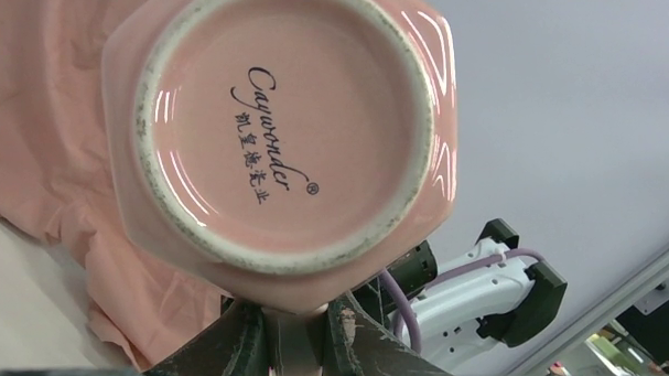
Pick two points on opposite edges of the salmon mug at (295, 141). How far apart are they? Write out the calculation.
Real span ~ 6.7 cm
Edge pixels: (109, 141), (455, 141)
Span in the image = 455 - 109 = 346 px
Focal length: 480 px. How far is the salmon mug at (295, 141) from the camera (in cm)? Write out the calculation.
Distance from the camera = focal length * real span / span in the image = 480 * 6.7 / 346 = 9.3 cm
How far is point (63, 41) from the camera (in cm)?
53.0
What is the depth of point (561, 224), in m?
0.809
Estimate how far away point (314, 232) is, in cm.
9.1
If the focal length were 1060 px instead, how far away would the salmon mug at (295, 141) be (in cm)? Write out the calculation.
Distance from the camera = focal length * real span / span in the image = 1060 * 6.7 / 346 = 20.5 cm
